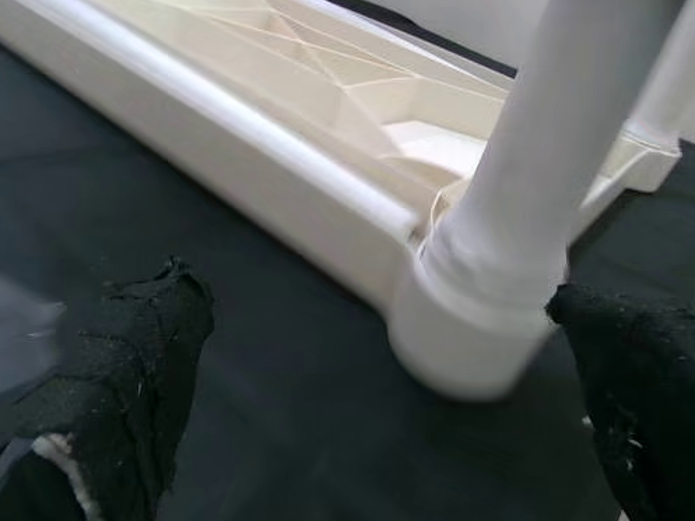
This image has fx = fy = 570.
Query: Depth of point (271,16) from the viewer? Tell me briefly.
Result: Depth: 47.6 centimeters.
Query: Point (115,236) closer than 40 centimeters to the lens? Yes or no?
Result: yes
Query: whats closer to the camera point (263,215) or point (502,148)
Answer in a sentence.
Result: It's point (502,148).
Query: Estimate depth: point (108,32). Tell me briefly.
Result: 28.8 centimeters.
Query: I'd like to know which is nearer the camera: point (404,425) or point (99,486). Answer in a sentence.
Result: Point (99,486) is in front.
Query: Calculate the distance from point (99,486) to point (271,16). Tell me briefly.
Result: Close to 47.5 centimeters.
